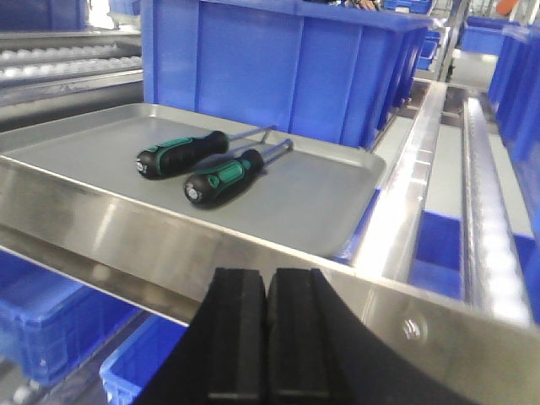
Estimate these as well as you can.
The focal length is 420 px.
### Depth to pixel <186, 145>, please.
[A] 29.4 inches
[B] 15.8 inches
[B]

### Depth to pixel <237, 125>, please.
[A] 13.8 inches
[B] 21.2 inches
[B]

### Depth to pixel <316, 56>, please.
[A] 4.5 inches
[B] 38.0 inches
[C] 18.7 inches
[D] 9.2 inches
[C]

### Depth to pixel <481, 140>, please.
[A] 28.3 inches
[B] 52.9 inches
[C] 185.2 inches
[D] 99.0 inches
[A]

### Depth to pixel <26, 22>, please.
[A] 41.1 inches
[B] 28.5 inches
[A]

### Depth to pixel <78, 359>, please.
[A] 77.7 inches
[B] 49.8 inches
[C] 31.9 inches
[C]

